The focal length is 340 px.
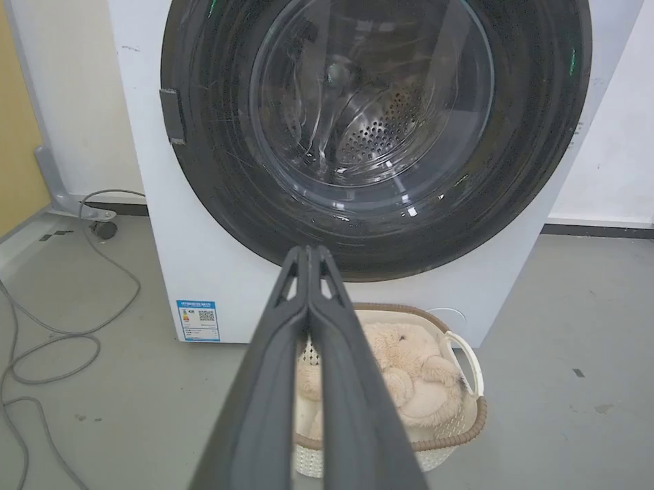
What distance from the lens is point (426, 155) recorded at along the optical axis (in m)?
0.502

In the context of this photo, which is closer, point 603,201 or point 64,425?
point 64,425

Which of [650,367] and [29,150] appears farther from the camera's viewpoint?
[29,150]

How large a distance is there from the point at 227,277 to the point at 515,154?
1.524 ft

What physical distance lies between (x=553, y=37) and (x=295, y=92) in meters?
0.303

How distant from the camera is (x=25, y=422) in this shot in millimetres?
522

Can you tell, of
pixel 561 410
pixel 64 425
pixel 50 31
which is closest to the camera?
pixel 64 425

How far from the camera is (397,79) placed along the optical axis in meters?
0.446

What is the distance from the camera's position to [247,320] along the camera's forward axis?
2.024ft

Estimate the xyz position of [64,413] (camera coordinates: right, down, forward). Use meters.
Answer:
(-0.450, 0.290, 0.544)

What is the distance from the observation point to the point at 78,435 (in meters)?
0.518

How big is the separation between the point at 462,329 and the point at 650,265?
0.883 m

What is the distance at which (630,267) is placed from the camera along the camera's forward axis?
104.1 centimetres

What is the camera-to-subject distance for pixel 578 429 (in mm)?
599

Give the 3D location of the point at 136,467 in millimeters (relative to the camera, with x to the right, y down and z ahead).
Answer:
(-290, 340, 492)

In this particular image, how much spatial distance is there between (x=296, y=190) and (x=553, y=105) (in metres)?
0.343

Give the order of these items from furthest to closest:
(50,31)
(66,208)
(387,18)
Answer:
(66,208), (50,31), (387,18)

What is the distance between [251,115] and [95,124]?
2.545 ft

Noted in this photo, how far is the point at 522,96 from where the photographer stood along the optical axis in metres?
0.394

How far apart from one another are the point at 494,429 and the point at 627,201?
1020 millimetres

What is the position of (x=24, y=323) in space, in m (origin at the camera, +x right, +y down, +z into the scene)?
(-0.665, 0.175, 0.692)

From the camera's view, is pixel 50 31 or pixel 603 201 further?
pixel 603 201

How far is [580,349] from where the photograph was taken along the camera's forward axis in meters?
0.756
